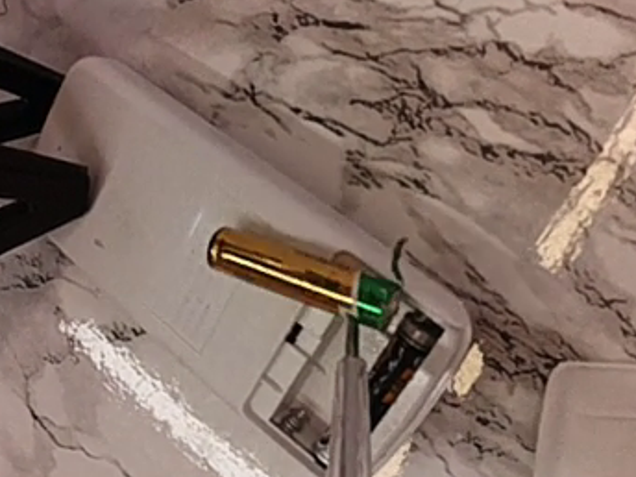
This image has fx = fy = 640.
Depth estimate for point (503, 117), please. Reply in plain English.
I'd say 15.5 cm.
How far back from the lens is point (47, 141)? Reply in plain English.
The depth is 17.2 cm.
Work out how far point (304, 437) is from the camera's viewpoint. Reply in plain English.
I'd say 14.5 cm.
